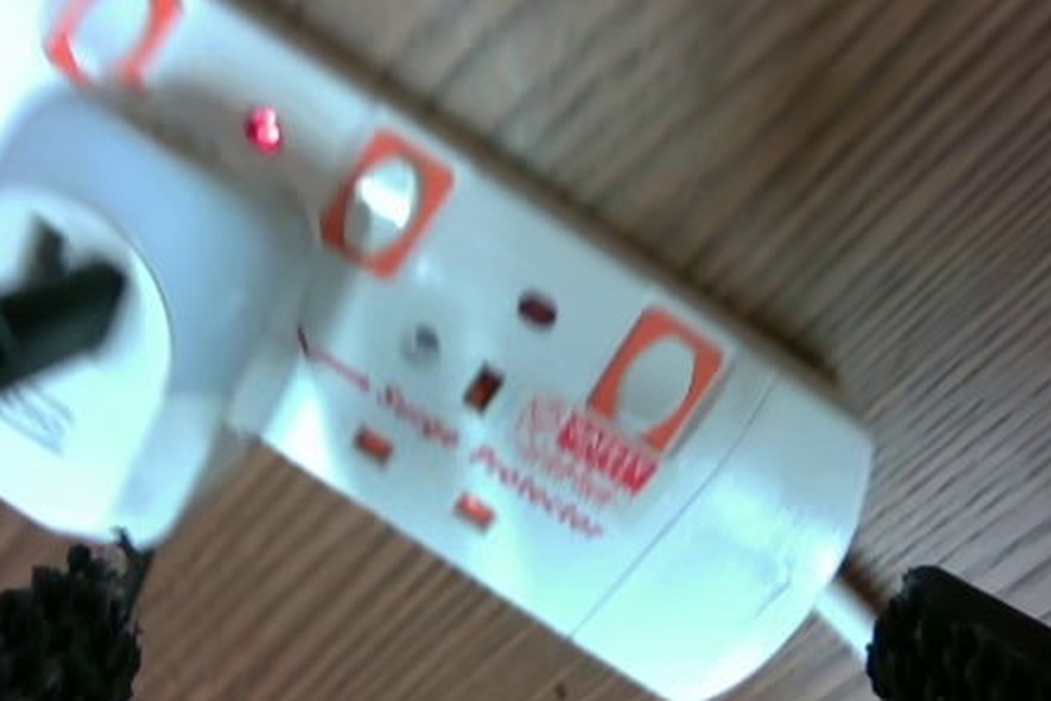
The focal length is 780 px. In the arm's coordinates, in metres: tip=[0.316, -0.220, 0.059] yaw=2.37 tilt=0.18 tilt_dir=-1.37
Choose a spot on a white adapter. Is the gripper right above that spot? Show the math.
White adapter: at (101, 444)
Where the gripper would land: (557, 444)
Error right in the picture ~ -0.063 m
Error up in the picture ~ 0.011 m
Picture right, in the arm's axes = (cos(yaw), sin(yaw)) = (cos(2.37), sin(2.37)) = (-0.717, 0.697)
Picture up, in the arm's axes = (-sin(yaw), cos(yaw)) = (-0.697, -0.717)
Move = error right * picture right + error up * picture up = -0.063 * (-0.717, 0.697) + 0.011 * (-0.697, -0.717) = (0.038, -0.052) m
Goal = tip + move = (0.316, -0.220) + (0.038, -0.052) = (0.354, -0.272) m
Distance to move = sqrt(0.038**2 + (-0.052)**2) = 0.064 m
Lined up (within 0.02 m)? 0.064 >= 0.02, so no
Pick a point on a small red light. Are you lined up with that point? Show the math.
Small red light: at (265, 129)
Where the gripper would land: (557, 444)
Error right in the picture ~ -0.051 m
Error up in the picture ~ 0.052 m
Picture right, in the arm's axes = (cos(yaw), sin(yaw)) = (cos(2.37), sin(2.37)) = (-0.717, 0.697)
Picture up, in the arm's axes = (-sin(yaw), cos(yaw)) = (-0.697, -0.717)
Move = error right * picture right + error up * picture up = -0.051 * (-0.717, 0.697) + 0.052 * (-0.697, -0.717) = (0.000, -0.073) m
Goal = tip + move = (0.316, -0.220) + (0.000, -0.073) = (0.316, -0.293) m
Distance to move = sqrt(0.000**2 + (-0.073)**2) = 0.073 m
Lined up (within 0.02 m)? 0.073 >= 0.02, so no
